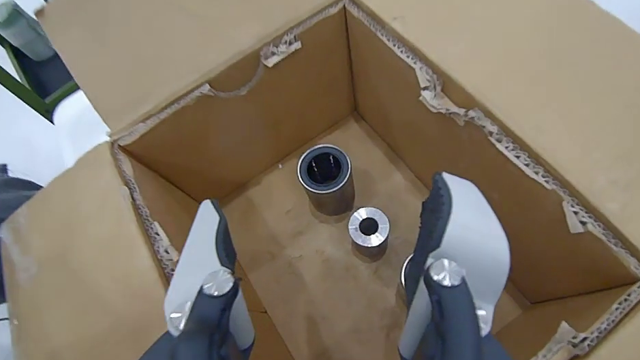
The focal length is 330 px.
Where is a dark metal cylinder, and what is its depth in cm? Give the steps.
Pixel: (324, 168)
Edges: (320, 144), (330, 215)
Size in the image = √((330 − 320)² + (215 − 144)²) = 72 px
Physical size ≈ 7.5 cm
Depth = focal length × physical size ÷ size in the image = 330 × 7.5 ÷ 72 = 34.4 cm
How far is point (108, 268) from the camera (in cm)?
20.5
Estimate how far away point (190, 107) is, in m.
0.264
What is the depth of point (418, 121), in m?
0.286
